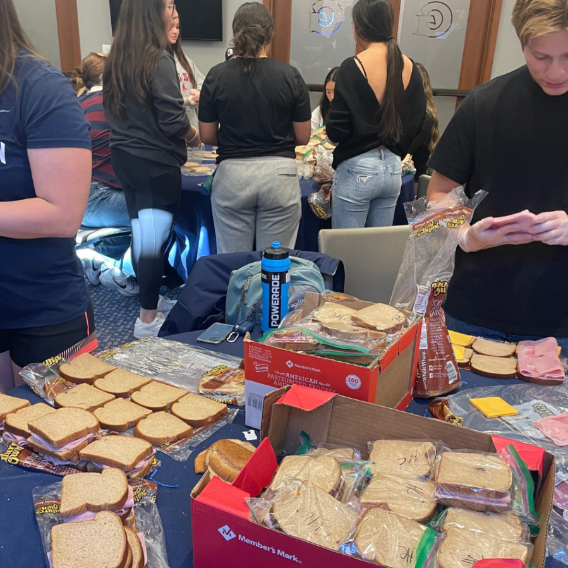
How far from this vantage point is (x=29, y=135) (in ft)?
3.85

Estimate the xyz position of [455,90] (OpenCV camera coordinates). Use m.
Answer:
(1.82, -2.06, 5.55)

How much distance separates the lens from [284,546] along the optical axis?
0.65 meters

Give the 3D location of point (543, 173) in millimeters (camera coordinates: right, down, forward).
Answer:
(713, -304, 1438)

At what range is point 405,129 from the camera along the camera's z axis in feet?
9.00

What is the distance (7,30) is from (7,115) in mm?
189

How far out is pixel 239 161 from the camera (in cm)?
272

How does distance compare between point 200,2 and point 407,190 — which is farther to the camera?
point 200,2

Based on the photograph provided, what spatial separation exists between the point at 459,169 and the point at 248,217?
154 cm

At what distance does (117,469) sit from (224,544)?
29 cm

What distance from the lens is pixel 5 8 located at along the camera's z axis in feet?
3.82

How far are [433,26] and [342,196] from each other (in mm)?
3552

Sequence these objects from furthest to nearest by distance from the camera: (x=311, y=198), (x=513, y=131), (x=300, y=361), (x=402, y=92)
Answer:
(x=311, y=198), (x=402, y=92), (x=513, y=131), (x=300, y=361)

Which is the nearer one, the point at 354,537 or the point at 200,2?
the point at 354,537

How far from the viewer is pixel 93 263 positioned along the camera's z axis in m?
3.72

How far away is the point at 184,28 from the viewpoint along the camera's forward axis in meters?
5.61

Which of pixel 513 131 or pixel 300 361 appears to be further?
pixel 513 131

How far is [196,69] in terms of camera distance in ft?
17.4

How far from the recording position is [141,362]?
1.33 meters

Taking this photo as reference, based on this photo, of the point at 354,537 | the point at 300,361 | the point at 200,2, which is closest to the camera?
the point at 354,537

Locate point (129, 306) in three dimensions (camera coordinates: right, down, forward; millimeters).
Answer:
(-1040, 147, 3612)

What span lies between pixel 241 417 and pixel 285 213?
188cm

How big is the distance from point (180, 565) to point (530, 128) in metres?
1.33
